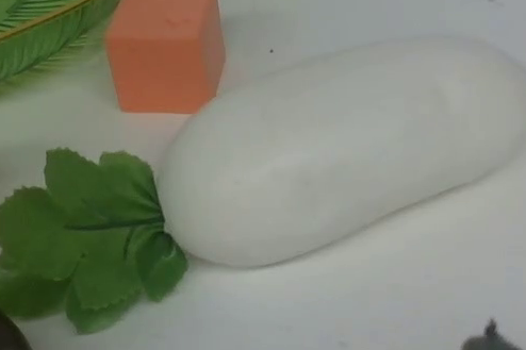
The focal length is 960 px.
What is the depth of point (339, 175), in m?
0.290
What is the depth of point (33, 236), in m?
0.287
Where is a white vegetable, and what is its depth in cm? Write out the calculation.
Position in the image: (391, 120)
Endpoints: (164, 214), (523, 68)
Size in the image = √((523 − 164)² + (214 − 68)²) = 388 px
Real size ≈ 12.5 cm
Depth = focal length × real size / size in the image = 960 × 12.5 / 388 = 30.9 cm
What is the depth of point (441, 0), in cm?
40.8
